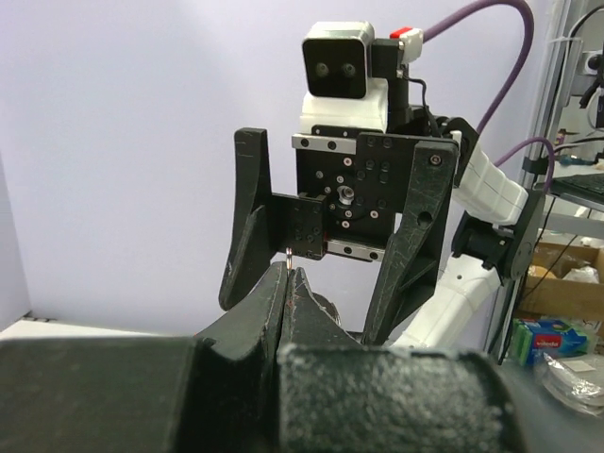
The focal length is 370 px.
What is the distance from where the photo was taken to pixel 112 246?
803 mm

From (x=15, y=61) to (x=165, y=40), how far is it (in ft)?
0.991

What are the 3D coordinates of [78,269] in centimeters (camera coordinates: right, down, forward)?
(-49.8, 8.7, 82.8)

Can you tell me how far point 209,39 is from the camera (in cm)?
65.7

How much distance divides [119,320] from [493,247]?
2.606 feet

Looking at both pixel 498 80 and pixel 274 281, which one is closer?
pixel 274 281

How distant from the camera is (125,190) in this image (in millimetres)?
761

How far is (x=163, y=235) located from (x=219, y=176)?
7.17 inches

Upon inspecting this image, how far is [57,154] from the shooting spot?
29.55 inches

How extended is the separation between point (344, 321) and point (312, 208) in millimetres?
597

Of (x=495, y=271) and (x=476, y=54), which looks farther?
(x=476, y=54)

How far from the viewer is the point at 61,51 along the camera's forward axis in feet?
2.246

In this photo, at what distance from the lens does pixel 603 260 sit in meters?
0.884

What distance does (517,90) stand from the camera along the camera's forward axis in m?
0.630

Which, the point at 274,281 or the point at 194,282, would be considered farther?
the point at 194,282

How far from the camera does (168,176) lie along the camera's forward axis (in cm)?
74.4

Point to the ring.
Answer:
(288, 253)

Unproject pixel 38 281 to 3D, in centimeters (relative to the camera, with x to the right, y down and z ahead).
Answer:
(-60.5, 11.8, 84.8)
